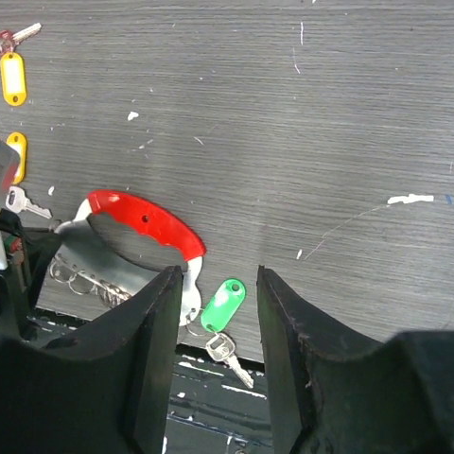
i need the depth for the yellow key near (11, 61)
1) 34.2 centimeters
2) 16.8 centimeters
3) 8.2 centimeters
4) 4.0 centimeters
1) 34.2 centimeters
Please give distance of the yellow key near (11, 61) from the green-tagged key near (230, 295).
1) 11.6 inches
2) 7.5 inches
1) 11.6 inches
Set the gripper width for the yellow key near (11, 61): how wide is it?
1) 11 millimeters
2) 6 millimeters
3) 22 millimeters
3) 22 millimeters
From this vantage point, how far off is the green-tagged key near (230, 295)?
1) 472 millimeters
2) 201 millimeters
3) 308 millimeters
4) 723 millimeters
3) 308 millimeters
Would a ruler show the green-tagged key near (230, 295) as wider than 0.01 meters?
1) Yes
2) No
1) Yes
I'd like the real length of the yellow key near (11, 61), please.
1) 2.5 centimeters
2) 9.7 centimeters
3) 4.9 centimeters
3) 4.9 centimeters
